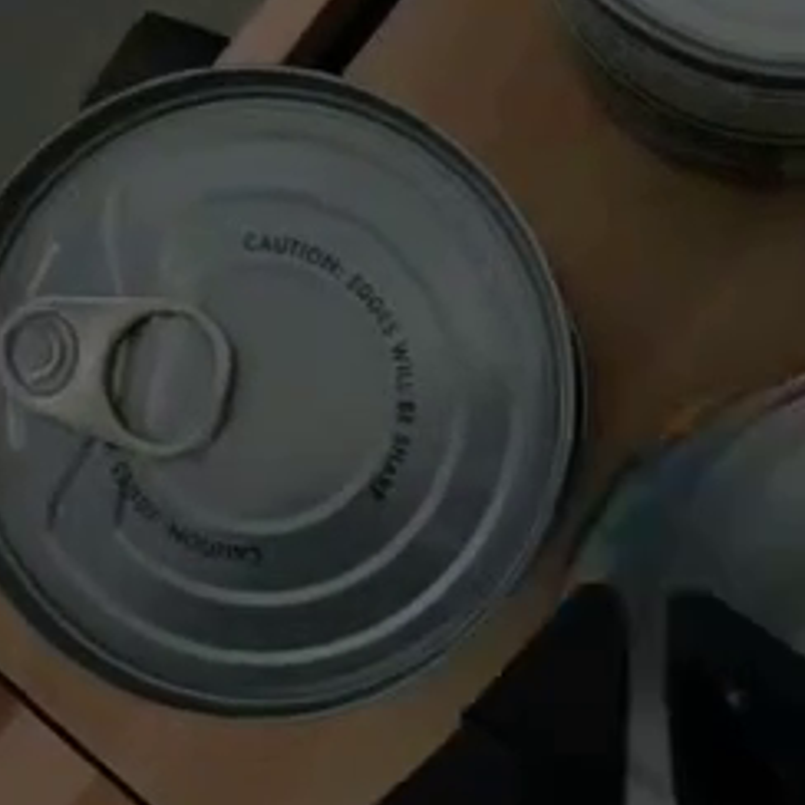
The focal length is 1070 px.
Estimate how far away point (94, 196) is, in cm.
14.3
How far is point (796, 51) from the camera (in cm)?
13.3
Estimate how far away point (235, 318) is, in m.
0.142
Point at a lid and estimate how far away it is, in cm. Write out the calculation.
Position in the image: (258, 387)
Edge pixels: (27, 168), (475, 616)
Size in pixels = √((475 - 27)² + (616 - 168)²) = 634 px
Physical size ≈ 8.6 cm
Distance = focal length × physical size / size in pixels = 1070 × 8.6 / 634 = 14.5 cm
